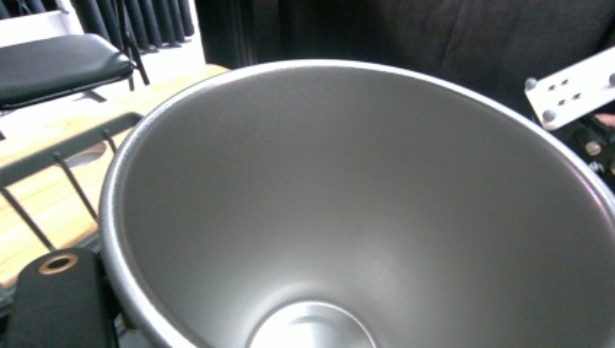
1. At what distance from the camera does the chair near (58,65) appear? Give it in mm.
880mm
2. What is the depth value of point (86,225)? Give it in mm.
257mm
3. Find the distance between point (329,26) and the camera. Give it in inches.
50in
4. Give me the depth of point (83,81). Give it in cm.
86cm
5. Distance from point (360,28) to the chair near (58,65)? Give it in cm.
99cm
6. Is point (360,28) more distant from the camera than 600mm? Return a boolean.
true
